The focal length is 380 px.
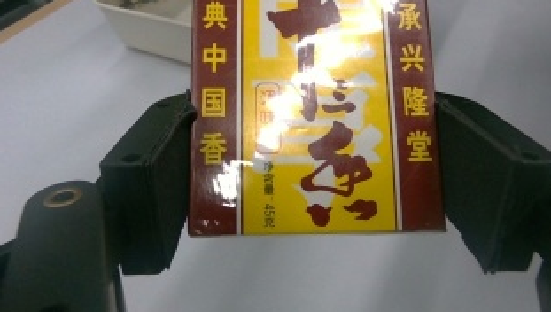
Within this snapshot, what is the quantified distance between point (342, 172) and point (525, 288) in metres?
0.14

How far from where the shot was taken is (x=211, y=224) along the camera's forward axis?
8.1 cm

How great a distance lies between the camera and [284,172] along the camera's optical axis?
0.08 meters

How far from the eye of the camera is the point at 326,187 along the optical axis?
8.1cm

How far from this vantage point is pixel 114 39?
36.6 centimetres

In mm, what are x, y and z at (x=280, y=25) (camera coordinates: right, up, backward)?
(1, 31, -89)

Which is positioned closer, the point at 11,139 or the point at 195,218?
the point at 195,218

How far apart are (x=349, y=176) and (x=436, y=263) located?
13.0cm

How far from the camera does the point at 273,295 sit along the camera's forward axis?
7.37 inches

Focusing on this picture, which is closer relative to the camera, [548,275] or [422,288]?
[548,275]

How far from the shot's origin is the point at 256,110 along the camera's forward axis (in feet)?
0.28

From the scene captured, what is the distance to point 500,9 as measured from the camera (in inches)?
12.31

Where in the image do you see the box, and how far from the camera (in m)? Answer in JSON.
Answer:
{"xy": [314, 77], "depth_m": 0.087}

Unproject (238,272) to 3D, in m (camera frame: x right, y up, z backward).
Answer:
(-0.019, -0.058, -0.197)

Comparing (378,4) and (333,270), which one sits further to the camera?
(333,270)

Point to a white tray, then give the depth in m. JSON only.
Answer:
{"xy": [151, 31], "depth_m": 0.299}

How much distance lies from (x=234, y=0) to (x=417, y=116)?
0.165ft

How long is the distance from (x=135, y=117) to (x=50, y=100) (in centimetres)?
8.8

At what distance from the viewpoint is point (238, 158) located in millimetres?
83
